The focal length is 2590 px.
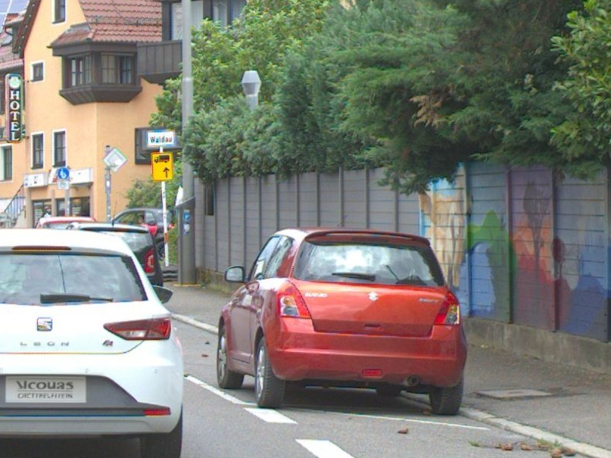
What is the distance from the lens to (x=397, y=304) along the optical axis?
68.6ft

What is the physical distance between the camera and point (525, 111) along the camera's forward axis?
2426 centimetres

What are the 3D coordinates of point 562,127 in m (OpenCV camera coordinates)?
(2.34, -0.91, 23.68)

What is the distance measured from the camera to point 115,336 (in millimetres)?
14666

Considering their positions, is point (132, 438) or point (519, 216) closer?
point (132, 438)

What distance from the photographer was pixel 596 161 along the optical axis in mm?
24043

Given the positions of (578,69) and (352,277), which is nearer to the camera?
(352,277)

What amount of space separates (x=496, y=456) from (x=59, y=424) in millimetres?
4054

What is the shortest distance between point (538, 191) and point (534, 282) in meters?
0.99

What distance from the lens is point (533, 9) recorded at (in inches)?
1018

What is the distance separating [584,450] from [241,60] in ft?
129

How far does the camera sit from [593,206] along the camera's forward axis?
86.1ft

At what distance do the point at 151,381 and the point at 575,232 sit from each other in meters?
12.6

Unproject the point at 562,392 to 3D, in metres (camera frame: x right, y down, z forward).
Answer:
(2.31, 1.46, 23.43)

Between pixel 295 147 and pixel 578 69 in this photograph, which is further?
pixel 295 147

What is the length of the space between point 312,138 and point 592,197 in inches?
505

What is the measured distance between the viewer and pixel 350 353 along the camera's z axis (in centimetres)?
2078

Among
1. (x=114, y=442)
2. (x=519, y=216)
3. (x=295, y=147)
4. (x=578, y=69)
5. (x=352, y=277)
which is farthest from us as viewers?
(x=295, y=147)

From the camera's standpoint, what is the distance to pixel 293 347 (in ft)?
68.7

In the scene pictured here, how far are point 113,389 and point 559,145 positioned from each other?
10441mm

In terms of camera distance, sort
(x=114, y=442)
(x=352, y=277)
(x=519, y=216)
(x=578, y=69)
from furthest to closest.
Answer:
(x=519, y=216), (x=578, y=69), (x=352, y=277), (x=114, y=442)

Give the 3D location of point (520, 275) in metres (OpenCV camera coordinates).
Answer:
(2.42, 0.52, 29.28)

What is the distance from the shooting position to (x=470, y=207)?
103ft
